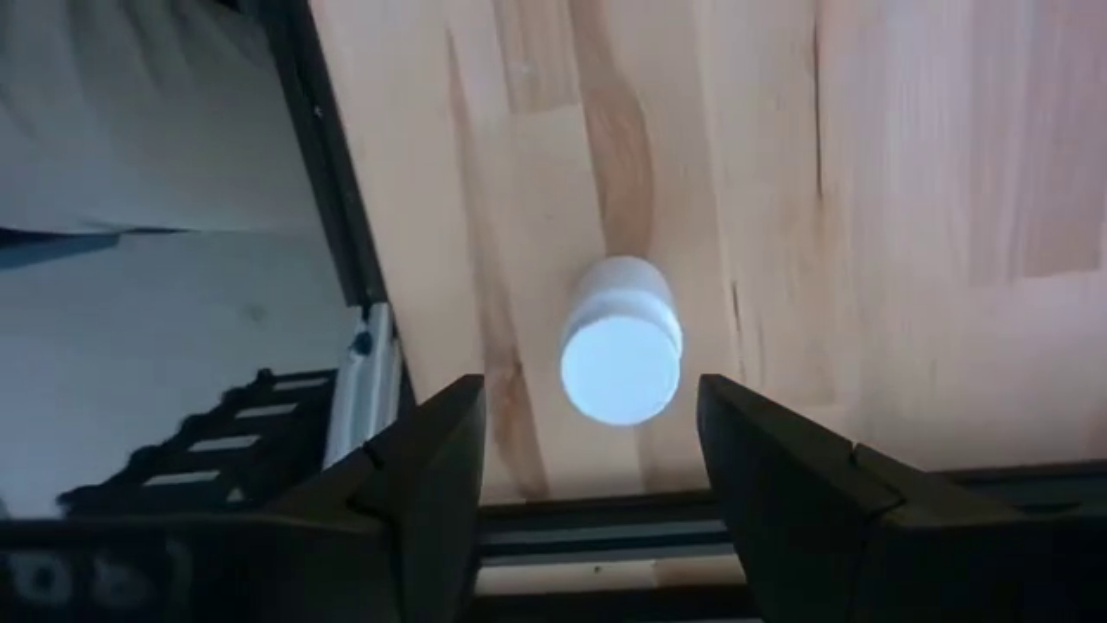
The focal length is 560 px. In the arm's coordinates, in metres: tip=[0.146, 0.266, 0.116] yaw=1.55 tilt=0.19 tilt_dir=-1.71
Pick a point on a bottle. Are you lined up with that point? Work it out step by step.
Bottle: pixel (621, 340)
Going straight down, the gripper lands at: (624, 306)
Offset right in the picture ~ 0.000 m
Offset up in the picture ~ -0.008 m
Picture right, in the arm's axes = (cos(yaw), sin(yaw)) = (cos(1.55), sin(1.55)) = (0.021, 1.000)
Picture up, in the arm's axes = (-sin(yaw), cos(yaw)) = (-1.000, 0.021)
Move = offset right * picture right + offset up * picture up = 0.000 * (0.021, 1.000) + (-0.008) * (-1.000, 0.021) = (0.008, 0.000) m
Target = tip + move = (0.146, 0.266) + (0.008, 0.000) = (0.154, 0.266) m
Length of the move = sqrt(0.008**2 + 0.000**2) = 0.008 m
Lined up (within 0.02 m)? 0.008 < 0.02, so yes
